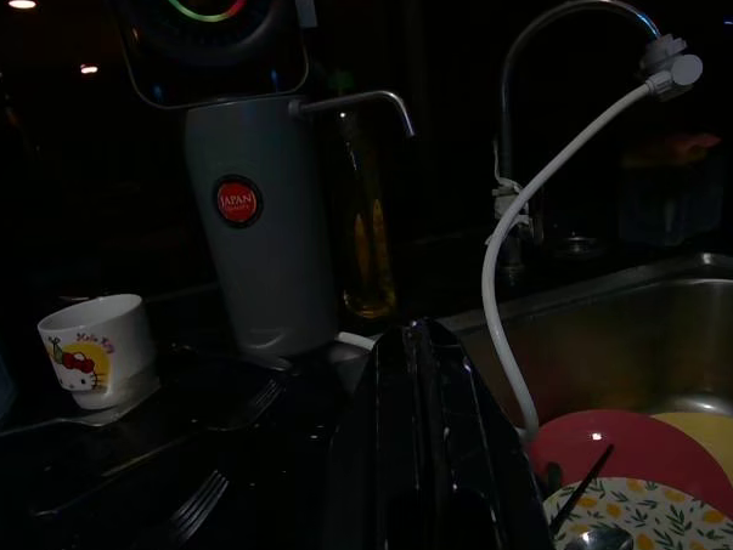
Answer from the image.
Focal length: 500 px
- For this image, determine the depth of pixel 204,106.
- 41.6 cm
- Is pixel 159,97 farther from the camera than pixel 512,282, or is it the other way around?
- pixel 512,282
- Determine whether pixel 719,271 or pixel 614,499 is closer to the camera.
- pixel 614,499
- Find the real distance, not the image one, between pixel 512,282 and pixel 159,97.
- 43.5 cm
- If I'm looking through this camera, how far away is pixel 247,26?
- 40.9 cm
